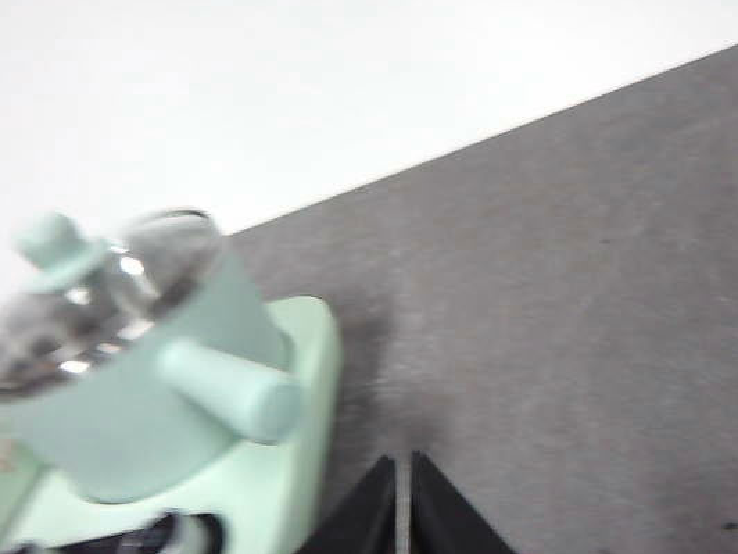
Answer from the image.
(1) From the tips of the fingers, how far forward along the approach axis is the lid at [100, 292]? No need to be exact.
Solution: About 21 cm.
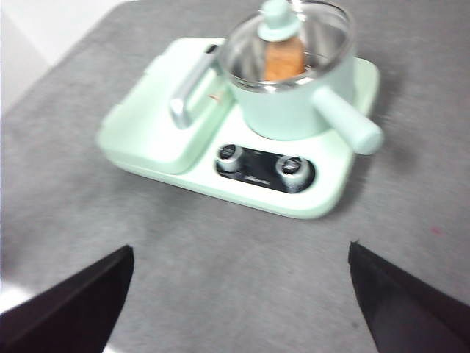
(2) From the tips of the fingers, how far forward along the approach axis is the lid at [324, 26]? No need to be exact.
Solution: About 34 cm.
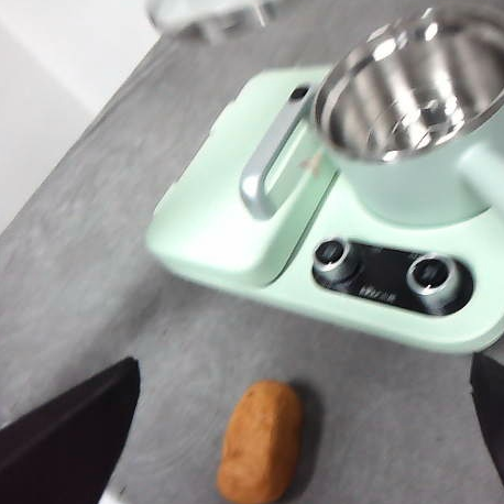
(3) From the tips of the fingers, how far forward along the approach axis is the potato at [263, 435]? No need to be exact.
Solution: About 18 cm.
